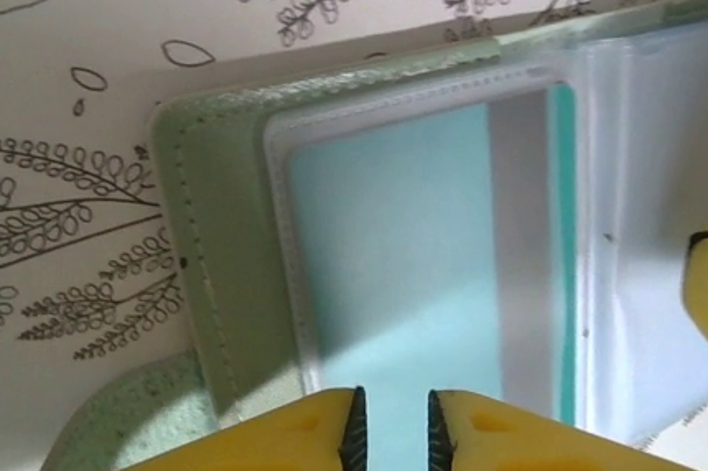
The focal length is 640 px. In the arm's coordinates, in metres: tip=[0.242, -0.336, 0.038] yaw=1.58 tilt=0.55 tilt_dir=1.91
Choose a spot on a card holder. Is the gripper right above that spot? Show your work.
Card holder: pixel (203, 284)
Spot straight below the gripper: (343, 360)
Error right in the picture: about -0.021 m
Error up in the picture: about 0.017 m
Picture right, in the arm's axes = (cos(yaw), sin(yaw)) = (cos(1.58), sin(1.58)) = (-0.009, 1.000)
Picture up, in the arm's axes = (-sin(yaw), cos(yaw)) = (-1.000, -0.009)
Move = error right * picture right + error up * picture up = -0.021 * (-0.009, 1.000) + 0.017 * (-1.000, -0.009) = (-0.017, -0.021) m
Target = tip + move = (0.242, -0.336) + (-0.017, -0.021) = (0.225, -0.357) m
Length of the move = sqrt((-0.017)^2 + (-0.021)^2) = 0.027 m
Lined up (within 0.02 m)? 0.027 >= 0.02, so no
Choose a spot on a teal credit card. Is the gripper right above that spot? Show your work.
Teal credit card: pixel (397, 265)
Spot straight below the gripper: (343, 360)
Error right in the picture: about 0.011 m
Error up in the picture: about 0.015 m
Picture right, in the arm's axes = (cos(yaw), sin(yaw)) = (cos(1.58), sin(1.58)) = (-0.009, 1.000)
Picture up, in the arm's axes = (-sin(yaw), cos(yaw)) = (-1.000, -0.009)
Move = error right * picture right + error up * picture up = 0.011 * (-0.009, 1.000) + 0.015 * (-1.000, -0.009) = (-0.015, 0.011) m
Target = tip + move = (0.242, -0.336) + (-0.015, 0.011) = (0.227, -0.325) m
Length of the move = sqrt((-0.015)^2 + 0.011^2) = 0.019 m
Lined up (within 0.02 m)? 0.019 < 0.02, so yes
